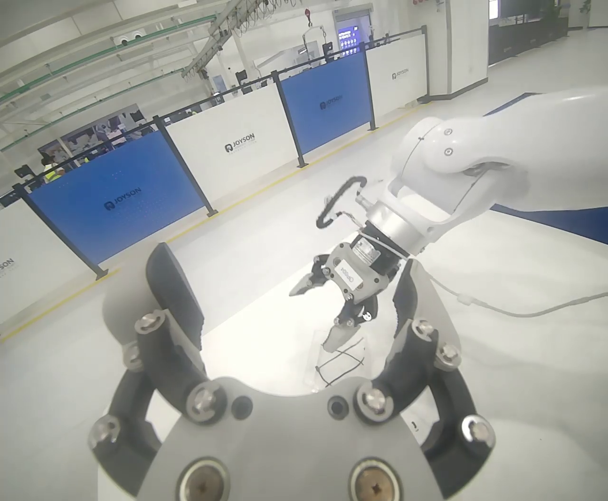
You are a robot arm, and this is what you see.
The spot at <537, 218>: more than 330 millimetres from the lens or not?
Yes.

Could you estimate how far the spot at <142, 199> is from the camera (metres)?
2.513 metres.

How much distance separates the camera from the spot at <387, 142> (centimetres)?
300.5 centimetres.

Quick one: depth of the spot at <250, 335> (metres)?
0.495 metres.

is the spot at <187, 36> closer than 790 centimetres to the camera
Yes.

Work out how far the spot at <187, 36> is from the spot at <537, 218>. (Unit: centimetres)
547.6 centimetres.

